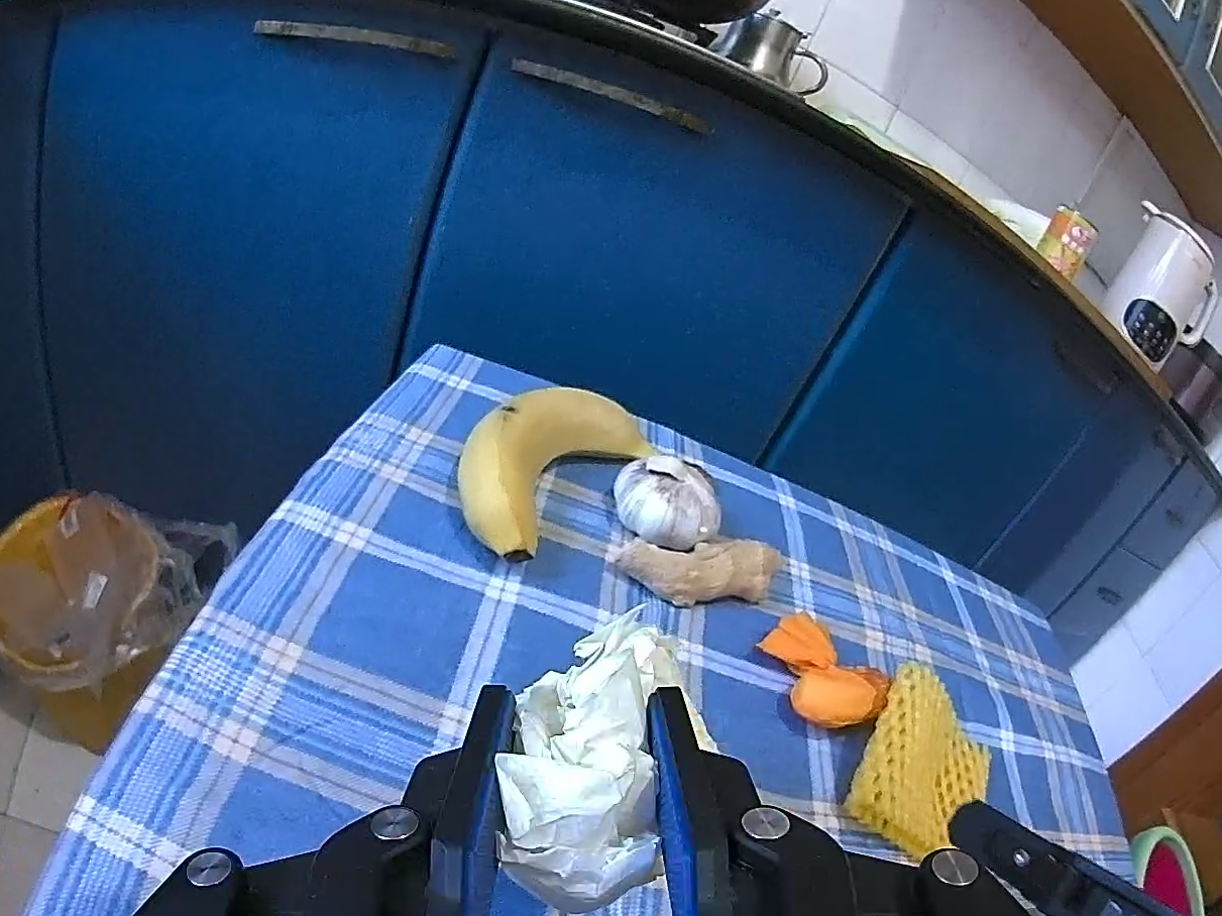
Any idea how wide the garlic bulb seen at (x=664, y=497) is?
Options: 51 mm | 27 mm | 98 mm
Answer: 51 mm
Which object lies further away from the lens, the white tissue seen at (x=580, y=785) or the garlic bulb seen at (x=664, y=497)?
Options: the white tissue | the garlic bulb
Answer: the garlic bulb
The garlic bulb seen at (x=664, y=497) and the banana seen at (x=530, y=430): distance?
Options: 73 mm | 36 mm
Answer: 73 mm
